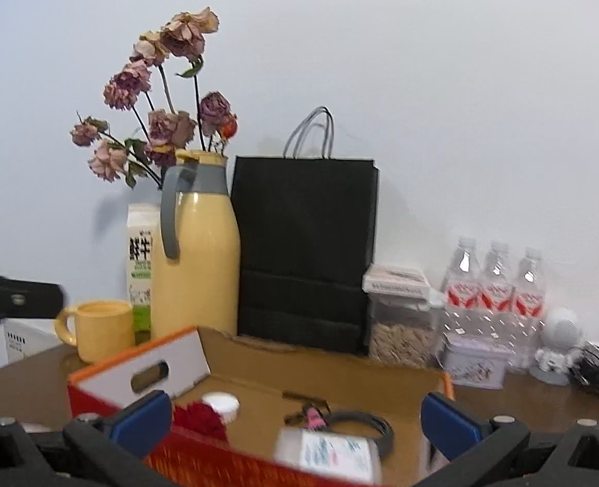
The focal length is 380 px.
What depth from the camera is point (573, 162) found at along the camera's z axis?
0.58 metres

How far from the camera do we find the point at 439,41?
2.125 ft

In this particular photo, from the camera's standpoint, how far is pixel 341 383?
0.43m

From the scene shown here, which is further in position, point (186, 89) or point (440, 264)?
point (186, 89)

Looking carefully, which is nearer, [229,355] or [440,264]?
[229,355]

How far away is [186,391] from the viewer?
0.44 metres

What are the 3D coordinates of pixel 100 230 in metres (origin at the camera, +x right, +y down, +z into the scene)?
(-0.512, -0.049, 0.900)

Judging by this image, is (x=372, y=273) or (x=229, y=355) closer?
(x=229, y=355)

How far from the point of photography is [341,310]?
1.981ft

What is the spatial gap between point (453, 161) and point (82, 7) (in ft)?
3.91

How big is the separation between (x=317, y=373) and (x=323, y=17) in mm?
696

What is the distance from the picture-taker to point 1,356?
1101mm

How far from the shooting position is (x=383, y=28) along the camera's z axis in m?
0.68

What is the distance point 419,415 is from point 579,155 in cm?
57.7

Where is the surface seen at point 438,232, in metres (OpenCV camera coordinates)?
(0.252, -0.025, 0.670)

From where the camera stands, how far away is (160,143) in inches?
23.17

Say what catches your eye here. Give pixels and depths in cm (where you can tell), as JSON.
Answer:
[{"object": "white labelled packet", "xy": [333, 453], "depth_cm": 26.8}, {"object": "open cardboard box", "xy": [246, 473], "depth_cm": 22.2}, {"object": "pink tie", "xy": [315, 419]}, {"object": "white cap", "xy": [222, 404]}]

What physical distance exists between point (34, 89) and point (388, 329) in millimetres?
1289
